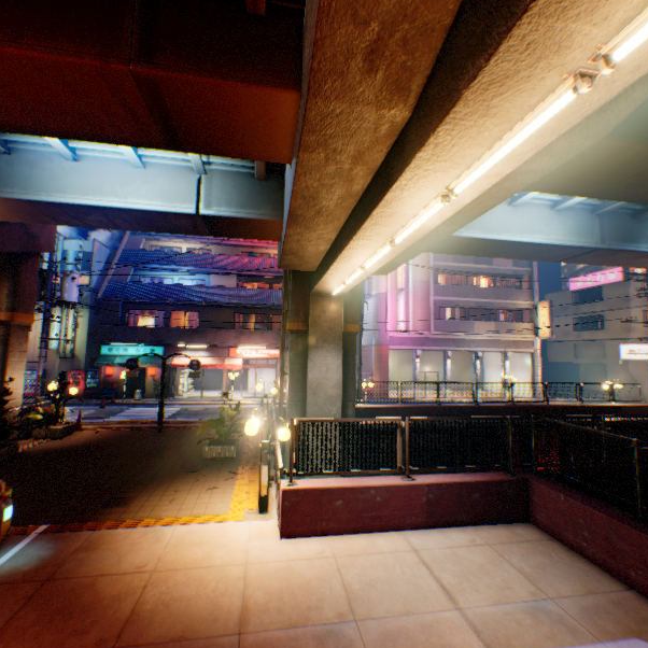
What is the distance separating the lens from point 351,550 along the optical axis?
6364mm

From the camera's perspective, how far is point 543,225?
12.3m

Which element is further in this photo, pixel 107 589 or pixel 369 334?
pixel 369 334

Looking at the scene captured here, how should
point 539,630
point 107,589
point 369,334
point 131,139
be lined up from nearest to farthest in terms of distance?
1. point 539,630
2. point 107,589
3. point 131,139
4. point 369,334

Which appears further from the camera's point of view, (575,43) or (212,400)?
(212,400)

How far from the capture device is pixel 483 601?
5.12 meters

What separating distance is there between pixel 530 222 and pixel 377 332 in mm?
18262

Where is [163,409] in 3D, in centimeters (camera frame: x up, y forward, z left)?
(-372, 1516, 703)

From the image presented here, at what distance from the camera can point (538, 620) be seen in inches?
188

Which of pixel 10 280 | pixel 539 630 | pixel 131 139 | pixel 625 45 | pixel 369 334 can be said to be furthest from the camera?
pixel 369 334

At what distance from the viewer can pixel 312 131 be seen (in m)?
5.02

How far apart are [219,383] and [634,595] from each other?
104 feet

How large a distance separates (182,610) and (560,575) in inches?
234

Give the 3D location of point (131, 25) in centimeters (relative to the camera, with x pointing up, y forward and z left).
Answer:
(445, 507, 286)

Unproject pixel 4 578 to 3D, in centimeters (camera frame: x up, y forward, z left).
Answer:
(-394, 544, 495)

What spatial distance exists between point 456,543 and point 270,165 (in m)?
10.6

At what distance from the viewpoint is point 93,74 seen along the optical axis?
5.12 meters

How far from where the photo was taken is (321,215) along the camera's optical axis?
8.12 m

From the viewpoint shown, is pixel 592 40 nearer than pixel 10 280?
Yes

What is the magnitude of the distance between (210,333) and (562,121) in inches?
1002

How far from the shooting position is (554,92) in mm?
3307

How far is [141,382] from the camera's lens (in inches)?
1176

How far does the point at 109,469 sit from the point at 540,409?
2112cm
